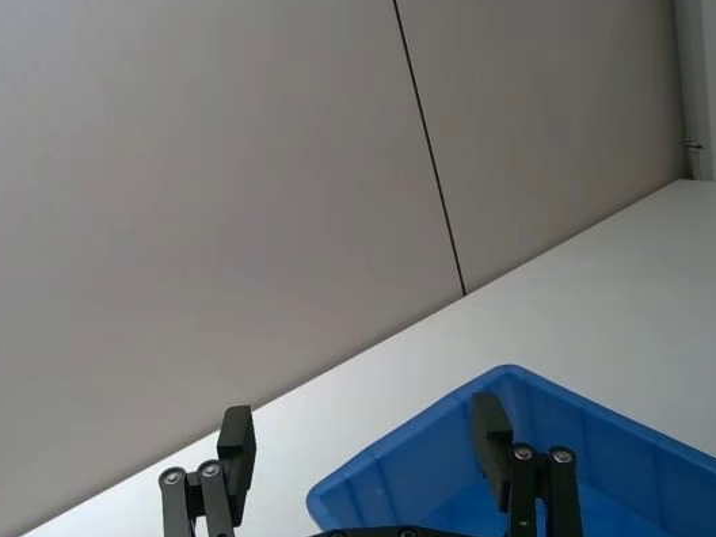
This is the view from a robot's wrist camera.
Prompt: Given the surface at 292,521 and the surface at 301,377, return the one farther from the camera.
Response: The surface at 301,377

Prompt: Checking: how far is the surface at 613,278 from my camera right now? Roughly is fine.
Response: About 61 cm

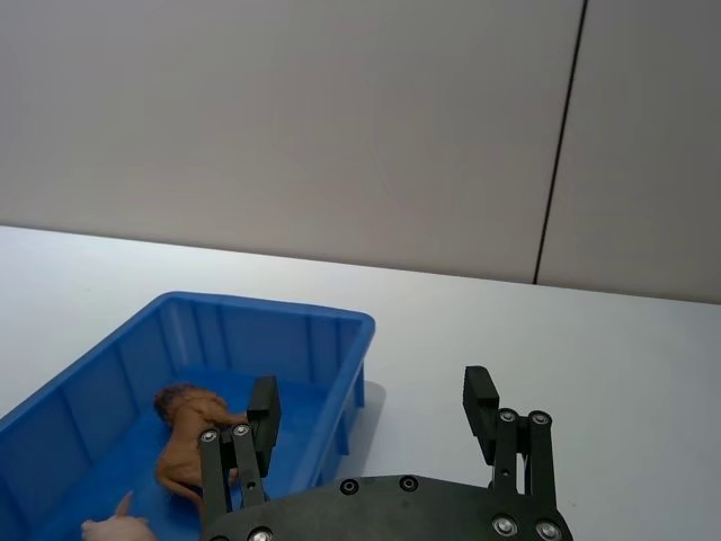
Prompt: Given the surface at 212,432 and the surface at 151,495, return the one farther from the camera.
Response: The surface at 151,495

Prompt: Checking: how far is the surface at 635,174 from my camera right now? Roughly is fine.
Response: About 44 cm

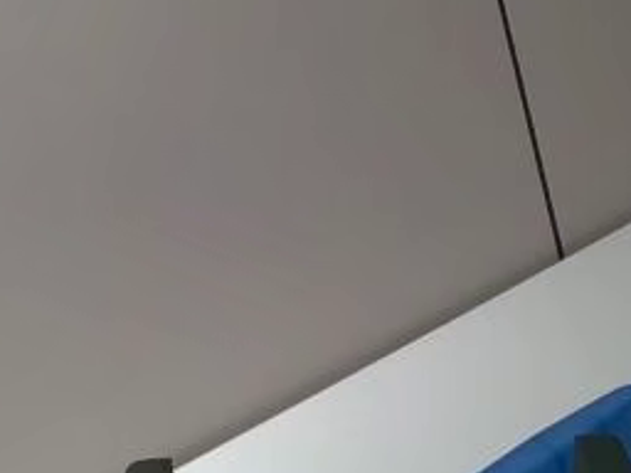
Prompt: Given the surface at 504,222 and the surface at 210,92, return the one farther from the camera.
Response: The surface at 504,222

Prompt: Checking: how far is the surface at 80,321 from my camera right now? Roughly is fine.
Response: About 51 cm

